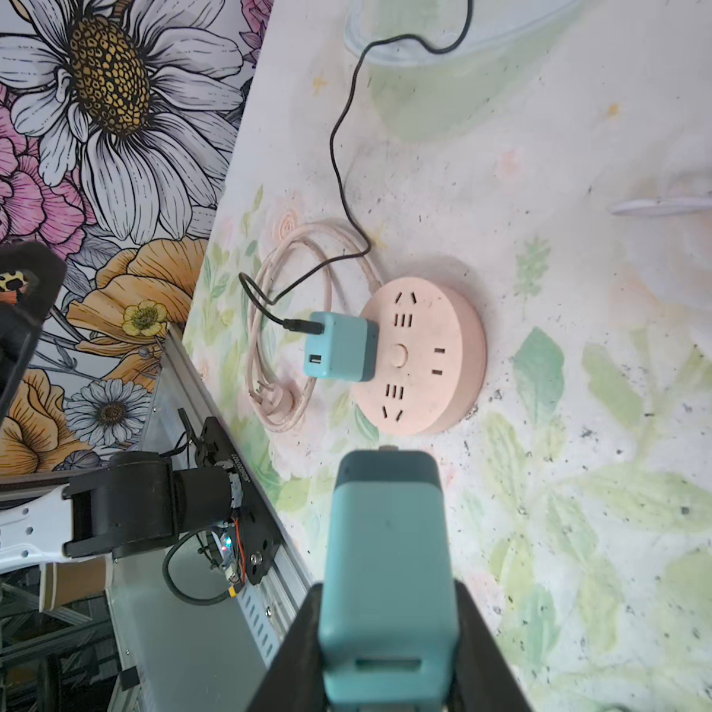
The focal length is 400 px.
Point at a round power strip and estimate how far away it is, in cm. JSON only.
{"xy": [420, 394], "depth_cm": 25.5}
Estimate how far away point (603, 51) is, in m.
0.219
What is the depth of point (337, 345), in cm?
25.6
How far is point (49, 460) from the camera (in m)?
0.625
